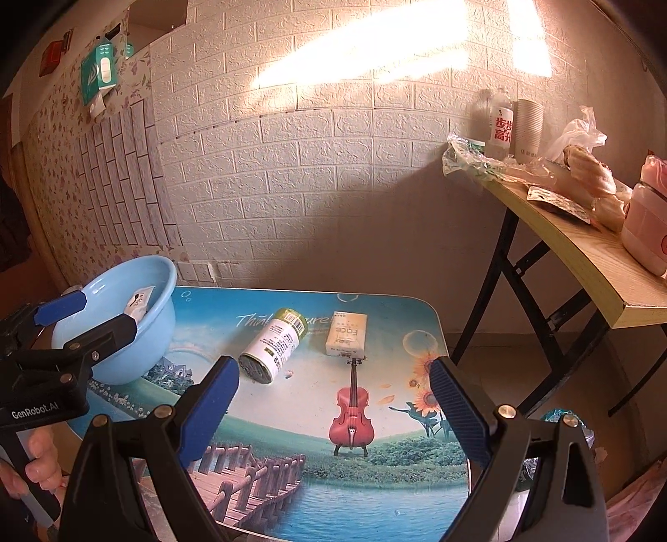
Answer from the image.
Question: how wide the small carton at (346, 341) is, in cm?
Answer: roughly 4.6 cm

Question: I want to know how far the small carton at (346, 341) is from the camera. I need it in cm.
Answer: roughly 31.2 cm

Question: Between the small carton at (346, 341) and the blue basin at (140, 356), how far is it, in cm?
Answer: roughly 27.0 cm

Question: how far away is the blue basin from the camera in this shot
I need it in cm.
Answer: roughly 24.6 cm

